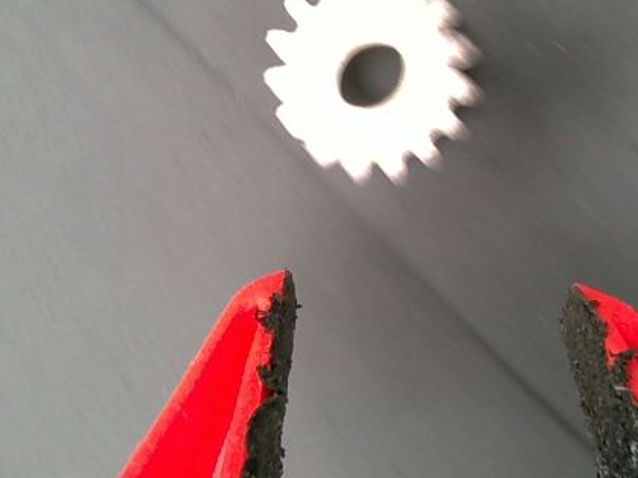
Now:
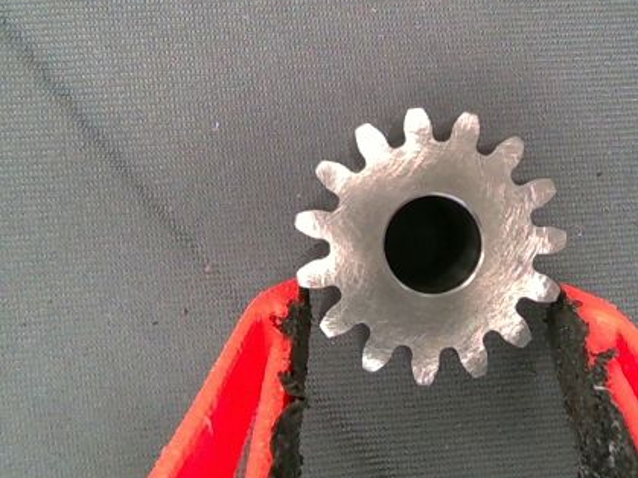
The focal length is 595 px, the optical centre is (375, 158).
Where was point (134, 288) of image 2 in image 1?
[185, 115]
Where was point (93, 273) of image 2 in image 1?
[156, 105]
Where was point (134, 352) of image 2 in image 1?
[192, 160]
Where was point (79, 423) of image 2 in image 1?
[164, 209]
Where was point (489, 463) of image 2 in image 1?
[458, 234]
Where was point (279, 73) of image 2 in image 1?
out of view
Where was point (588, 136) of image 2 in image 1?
out of view
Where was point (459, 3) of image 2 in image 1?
out of view
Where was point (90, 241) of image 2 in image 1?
[150, 82]
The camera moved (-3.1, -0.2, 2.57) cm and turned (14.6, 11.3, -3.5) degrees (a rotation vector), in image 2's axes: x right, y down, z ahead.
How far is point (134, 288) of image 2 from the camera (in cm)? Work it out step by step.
In image 1: (185, 115)
Lens distortion: small
Corrected for the turn = (185, 115) rotated by (-14.6, -11.3, 3.5) degrees = (40, 255)
Disparity in x = 40 - 134 = -94 px
Pixels from centre = 40 - 375 = -335 px
Depth = (focal length × move right - pixels from centre × move ahead) / disparity = (595 × (-3.1) - (-335) × 2.57) / (-94) = (-1844.5 - (-860.95)) / (-94) = -983.55 / (-94) = 10.5 cm
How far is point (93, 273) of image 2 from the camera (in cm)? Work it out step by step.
In image 1: (156, 105)
Lens distortion: small
Corrected for the turn = (156, 105) rotated by (-14.6, -11.3, 3.5) degrees = (7, 242)
Disparity in x = 7 - 93 = -86 px
Pixels from centre = 7 - 375 = -368 px
Depth = (focal length × move right - pixels from centre × move ahead) / disparity = (595 × (-3.1) - (-368) × 2.57) / (-86) = (-1844.5 - (-945.76)) / (-86) = -898.74 / (-86) = 10.5 cm
